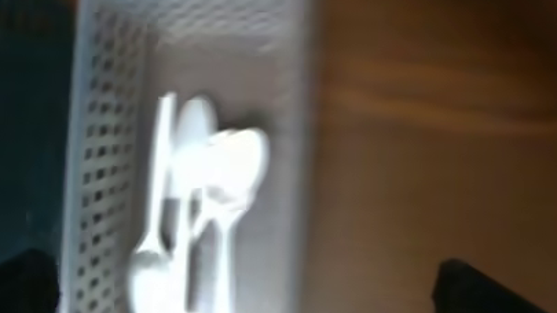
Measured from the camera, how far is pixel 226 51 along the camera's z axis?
1.018 feet

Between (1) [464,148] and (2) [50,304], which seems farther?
(1) [464,148]

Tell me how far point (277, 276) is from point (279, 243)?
24 mm

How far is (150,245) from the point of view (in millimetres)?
312

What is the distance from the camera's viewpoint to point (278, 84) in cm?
31.3

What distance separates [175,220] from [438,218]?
0.601 feet

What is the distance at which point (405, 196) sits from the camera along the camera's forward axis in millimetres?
322

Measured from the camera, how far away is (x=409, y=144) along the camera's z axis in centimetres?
31.9

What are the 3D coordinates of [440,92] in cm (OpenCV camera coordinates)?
(11.2, -4.5, 31.6)

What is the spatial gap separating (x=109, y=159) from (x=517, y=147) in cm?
27.4

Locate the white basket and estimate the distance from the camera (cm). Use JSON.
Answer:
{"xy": [191, 44], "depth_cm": 31.0}

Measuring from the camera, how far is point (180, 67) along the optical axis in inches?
12.24

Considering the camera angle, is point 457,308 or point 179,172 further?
point 179,172

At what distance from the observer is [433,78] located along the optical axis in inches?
12.42

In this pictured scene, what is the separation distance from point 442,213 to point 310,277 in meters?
0.10

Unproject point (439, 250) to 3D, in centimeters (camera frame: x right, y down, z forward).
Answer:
(11.1, 6.5, 32.5)

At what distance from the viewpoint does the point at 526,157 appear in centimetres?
32.0
